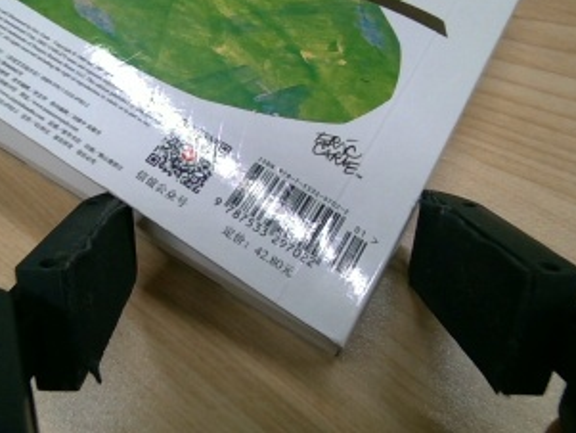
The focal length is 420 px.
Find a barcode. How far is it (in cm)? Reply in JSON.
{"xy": [303, 221], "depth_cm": 8.8}
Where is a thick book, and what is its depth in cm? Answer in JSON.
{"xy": [245, 98], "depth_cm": 10.4}
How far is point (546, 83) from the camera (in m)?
0.13
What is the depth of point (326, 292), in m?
0.09
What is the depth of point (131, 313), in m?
0.11
